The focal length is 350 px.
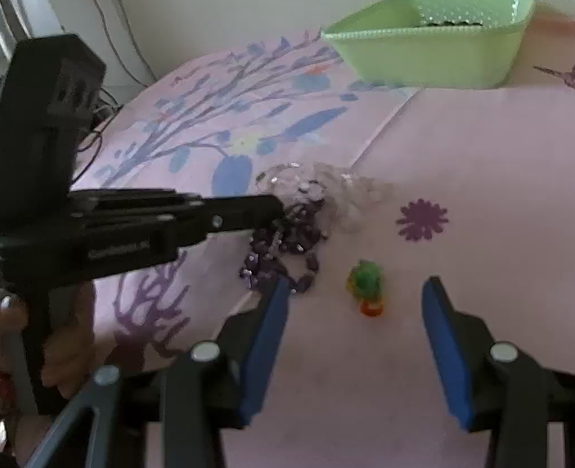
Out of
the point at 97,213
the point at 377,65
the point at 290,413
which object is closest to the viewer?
the point at 290,413

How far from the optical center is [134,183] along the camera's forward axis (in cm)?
33.1

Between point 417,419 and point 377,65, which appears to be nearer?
point 417,419

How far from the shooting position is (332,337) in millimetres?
138

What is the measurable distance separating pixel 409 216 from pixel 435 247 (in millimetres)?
24

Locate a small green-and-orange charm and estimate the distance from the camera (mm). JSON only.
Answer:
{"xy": [367, 285], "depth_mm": 136}

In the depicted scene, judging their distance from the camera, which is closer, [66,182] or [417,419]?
[417,419]

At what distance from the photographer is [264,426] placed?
0.124m

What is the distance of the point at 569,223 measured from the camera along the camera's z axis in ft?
0.381

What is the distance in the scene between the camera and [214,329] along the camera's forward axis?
0.167 meters

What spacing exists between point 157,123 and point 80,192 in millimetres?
281

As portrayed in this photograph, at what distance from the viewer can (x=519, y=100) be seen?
0.604ft

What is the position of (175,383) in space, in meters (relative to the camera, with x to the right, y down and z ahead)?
(-0.026, 0.033, 0.070)

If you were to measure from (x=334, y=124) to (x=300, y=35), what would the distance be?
309 millimetres

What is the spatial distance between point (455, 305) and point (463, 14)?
0.329 meters

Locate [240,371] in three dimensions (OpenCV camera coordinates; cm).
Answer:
(-1.2, 3.2, 7.5)

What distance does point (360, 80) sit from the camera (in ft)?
0.937

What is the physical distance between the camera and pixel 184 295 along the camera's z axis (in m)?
0.192
